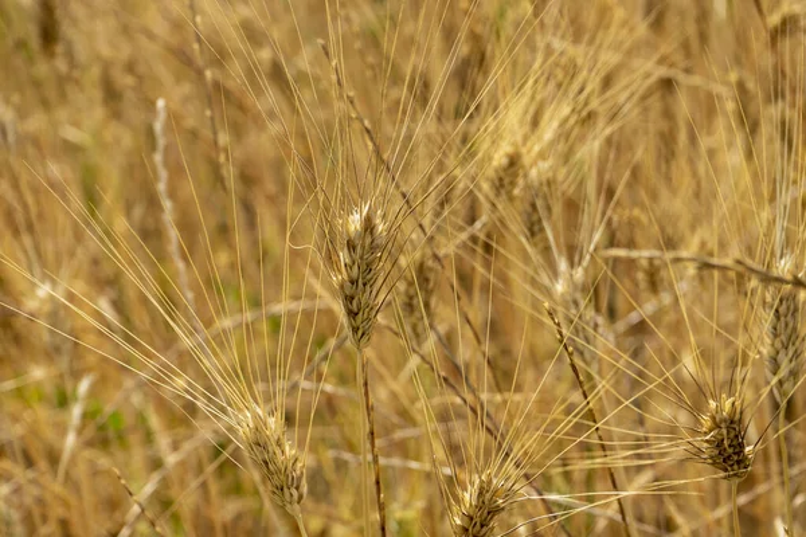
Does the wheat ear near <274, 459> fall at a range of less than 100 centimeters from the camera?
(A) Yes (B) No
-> A
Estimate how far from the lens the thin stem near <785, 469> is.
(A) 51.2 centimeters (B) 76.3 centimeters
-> A
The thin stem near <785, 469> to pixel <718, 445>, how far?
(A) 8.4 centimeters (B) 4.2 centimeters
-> B
